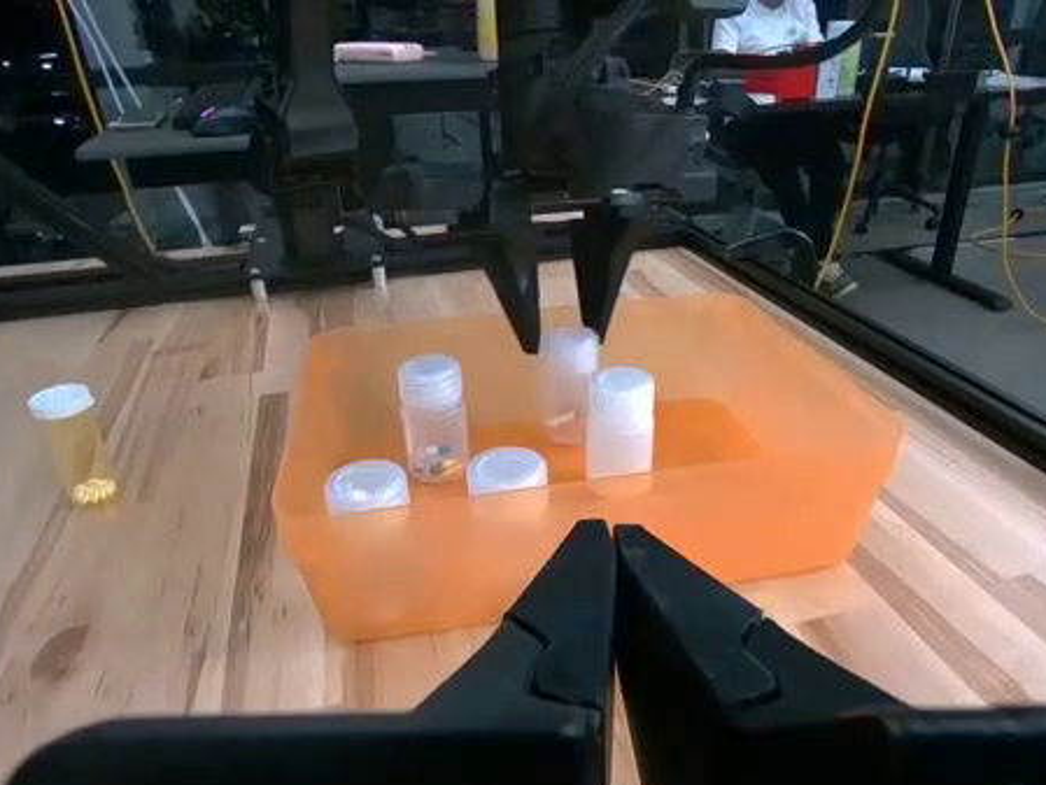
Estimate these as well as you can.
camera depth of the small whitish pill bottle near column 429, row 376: 367mm
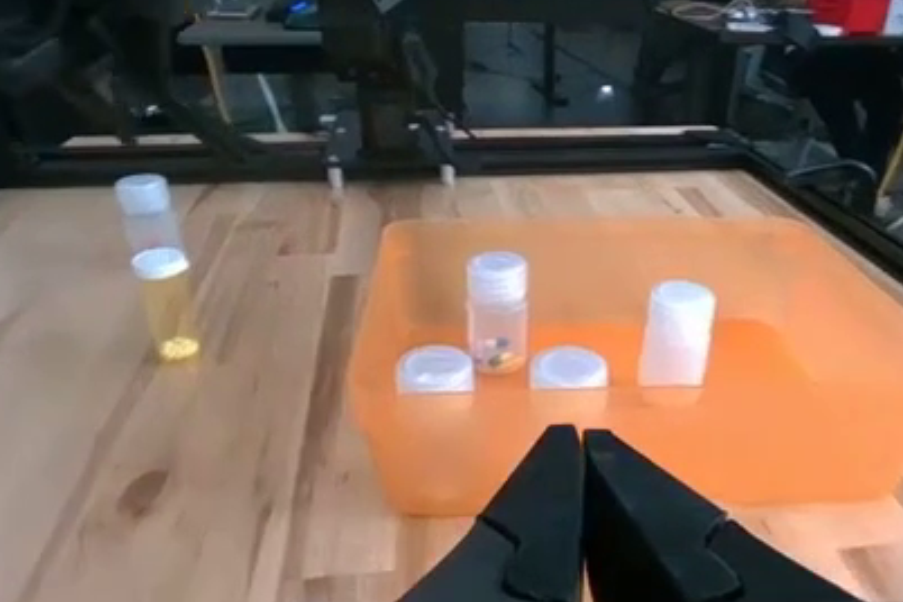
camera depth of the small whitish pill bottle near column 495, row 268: 375mm
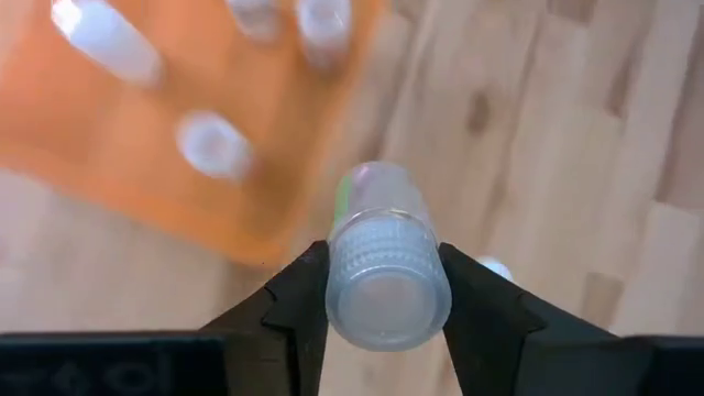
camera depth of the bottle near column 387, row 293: 84mm
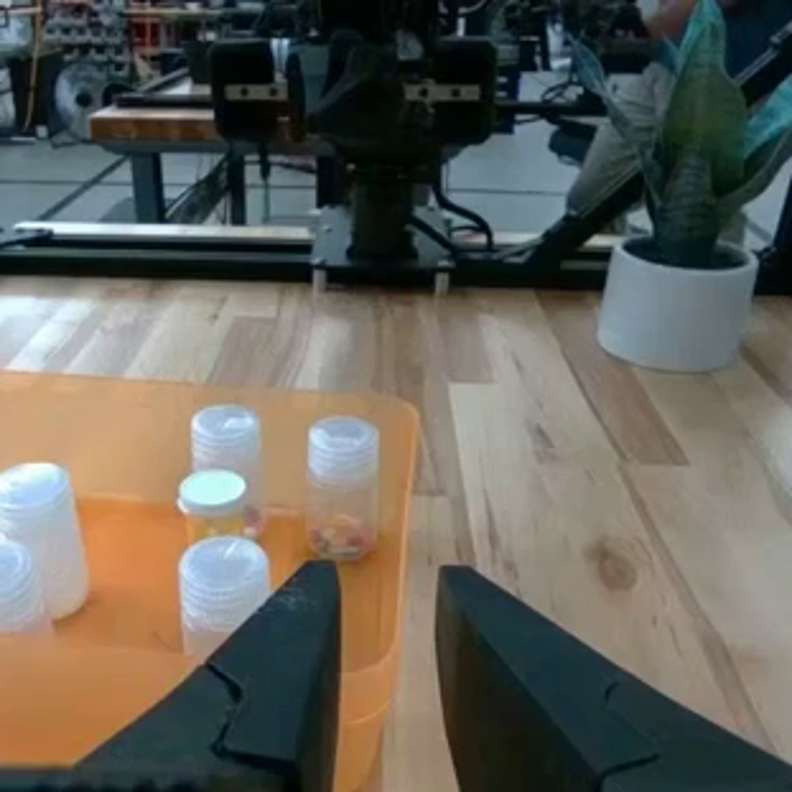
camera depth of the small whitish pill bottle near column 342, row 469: 368mm
